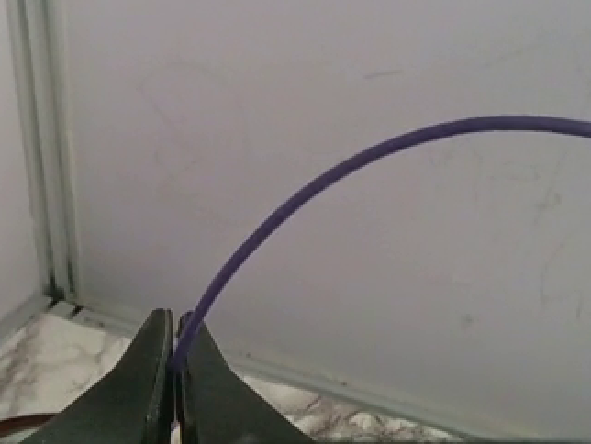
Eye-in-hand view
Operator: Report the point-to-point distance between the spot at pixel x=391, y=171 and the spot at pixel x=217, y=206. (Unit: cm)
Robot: 16.5
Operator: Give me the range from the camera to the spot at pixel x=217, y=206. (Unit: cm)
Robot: 66.5
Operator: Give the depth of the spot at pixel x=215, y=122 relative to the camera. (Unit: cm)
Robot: 62.8
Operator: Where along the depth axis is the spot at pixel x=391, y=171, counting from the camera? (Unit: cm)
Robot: 59.7
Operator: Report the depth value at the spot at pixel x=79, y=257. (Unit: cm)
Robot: 74.9
